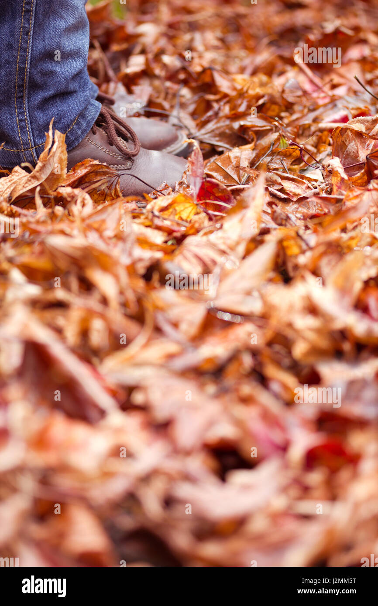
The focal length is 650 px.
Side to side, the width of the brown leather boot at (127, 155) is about 100 mm.
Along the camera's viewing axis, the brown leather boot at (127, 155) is 868 mm out.
